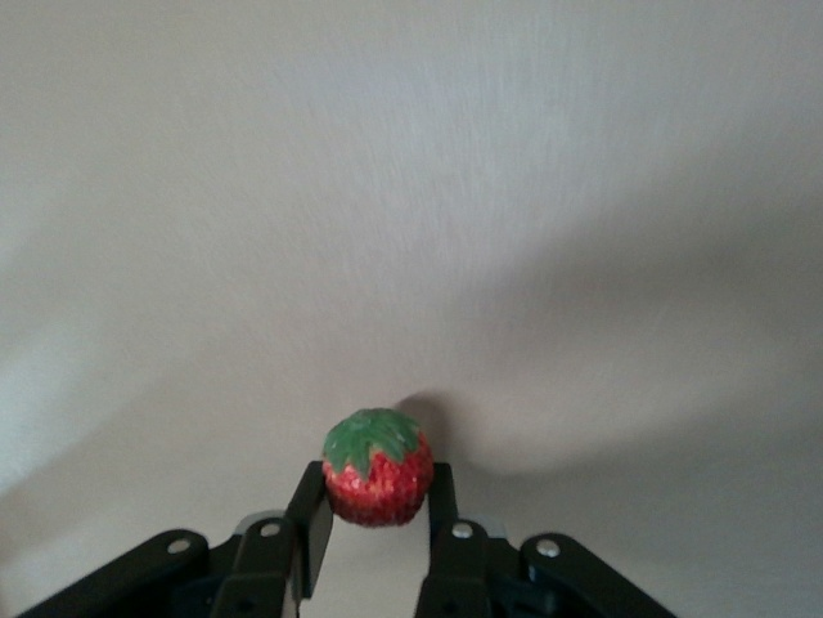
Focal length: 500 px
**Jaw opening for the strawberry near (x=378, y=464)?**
3.2 centimeters

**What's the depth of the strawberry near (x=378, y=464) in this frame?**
13.8 centimeters

